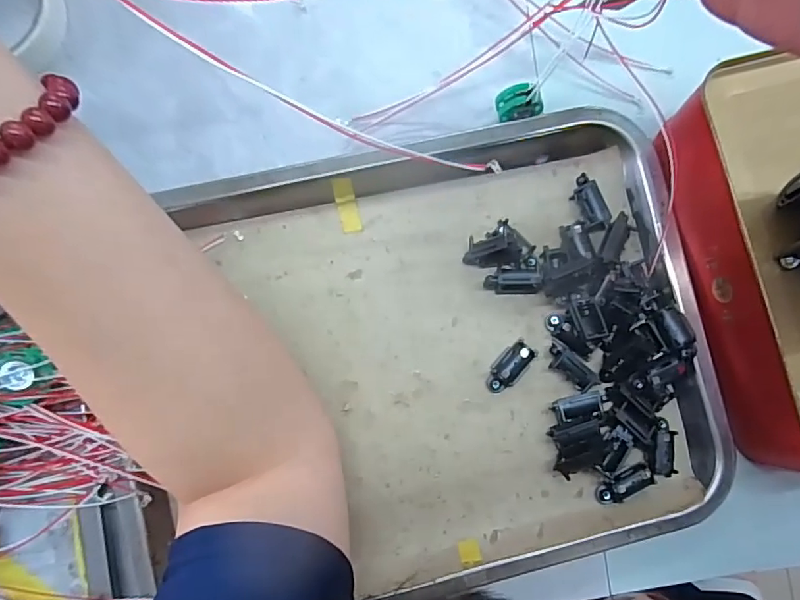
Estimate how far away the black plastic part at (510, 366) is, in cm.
32.3
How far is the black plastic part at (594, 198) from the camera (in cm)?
33.2
